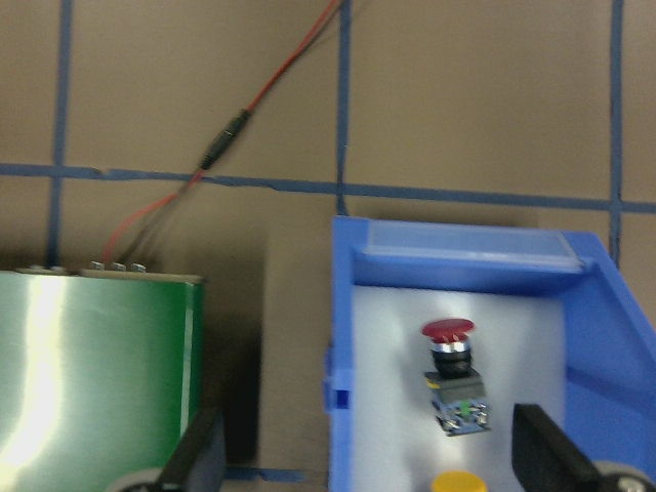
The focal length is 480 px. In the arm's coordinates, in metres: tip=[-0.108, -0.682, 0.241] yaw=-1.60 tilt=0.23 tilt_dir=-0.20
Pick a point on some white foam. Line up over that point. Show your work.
White foam: at (402, 448)
Where the gripper would land: (345, 373)
Gap right in the picture ≈ 0.049 m
Gap up in the picture ≈ -0.075 m
Picture right, in the arm's axes = (cos(yaw), sin(yaw)) = (cos(-1.60), sin(-1.60)) = (-0.029, -1.000)
Picture up, in the arm's axes = (-sin(yaw), cos(yaw)) = (1.000, -0.029)
Move = gap right · picture right + gap up · picture up = 0.049 · (-0.029, -1.000) + (-0.075) · (1.000, -0.029) = (-0.076, -0.047) m
Goal = tip + move = (-0.108, -0.682) + (-0.076, -0.047) = (-0.184, -0.729) m
Distance to move = √((-0.076)² + (-0.047)²) = 0.089 m
Already lined up (within 0.02 m)? 0.089 ≥ 0.02, so no
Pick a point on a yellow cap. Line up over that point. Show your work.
Yellow cap: at (458, 477)
Where the gripper would land: (345, 373)
Gap right in the picture ≈ 0.090 m
Gap up in the picture ≈ -0.093 m
Picture right, in the arm's axes = (cos(yaw), sin(yaw)) = (cos(-1.60), sin(-1.60)) = (-0.029, -1.000)
Picture up, in the arm's axes = (-sin(yaw), cos(yaw)) = (1.000, -0.029)
Move = gap right · picture right + gap up · picture up = 0.090 · (-0.029, -1.000) + (-0.093) · (1.000, -0.029) = (-0.096, -0.087) m
Goal = tip + move = (-0.108, -0.682) + (-0.096, -0.087) = (-0.204, -0.769) m
Distance to move = √((-0.096)² + (-0.087)²) = 0.130 m
Already lined up (within 0.02 m)? 0.130 ≥ 0.02, so no
